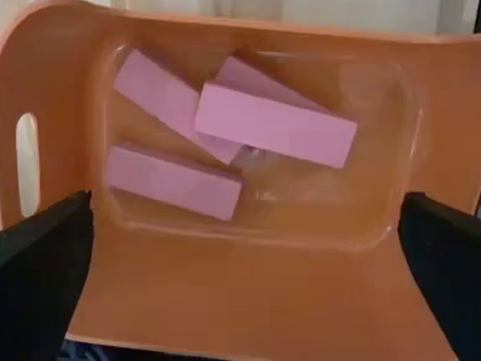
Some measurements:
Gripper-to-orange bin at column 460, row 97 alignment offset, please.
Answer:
right: 0.101 metres, then up: 0.011 metres
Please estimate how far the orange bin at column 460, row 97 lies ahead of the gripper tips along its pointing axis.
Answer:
0.080 metres
